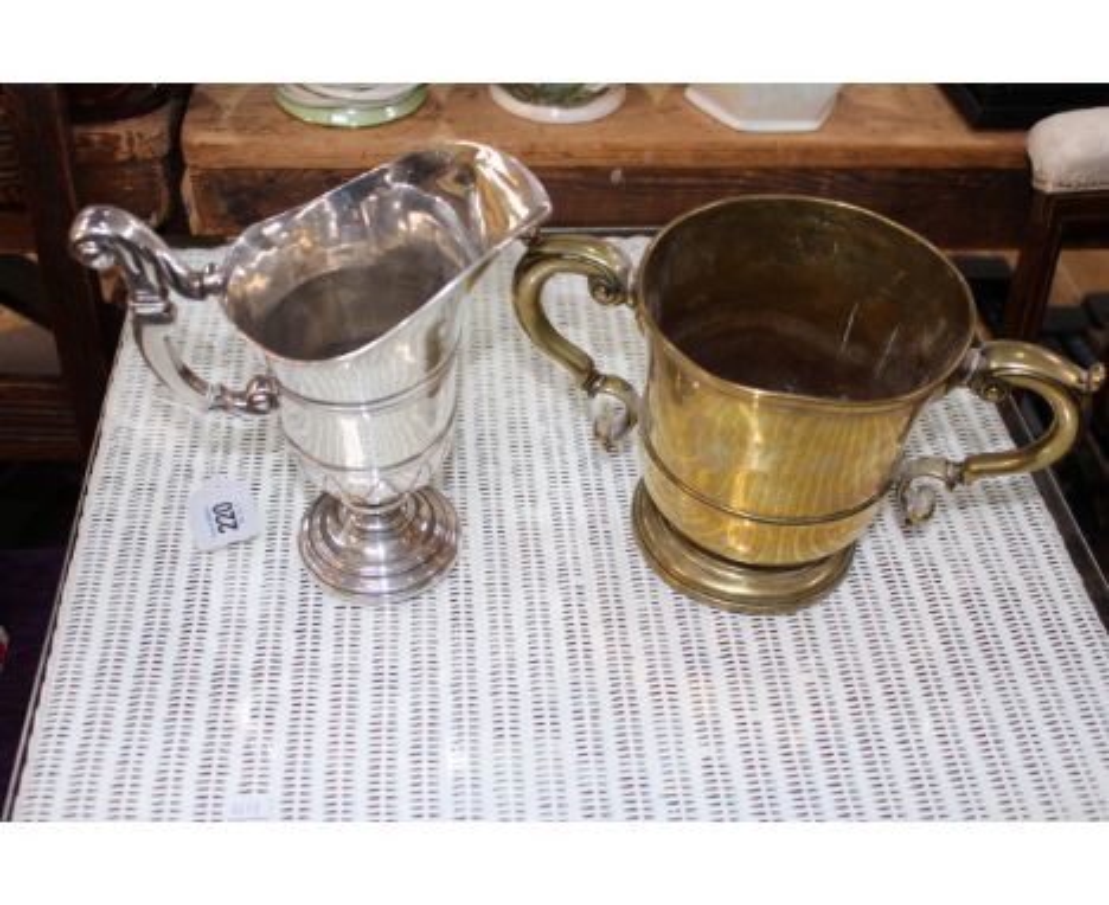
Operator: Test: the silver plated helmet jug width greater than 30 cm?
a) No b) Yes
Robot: a
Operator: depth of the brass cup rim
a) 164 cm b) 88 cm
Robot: b
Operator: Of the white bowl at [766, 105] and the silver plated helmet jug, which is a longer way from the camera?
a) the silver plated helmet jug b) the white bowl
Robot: b
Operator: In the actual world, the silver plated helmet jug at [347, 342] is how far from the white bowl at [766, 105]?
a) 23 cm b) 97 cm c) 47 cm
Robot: c
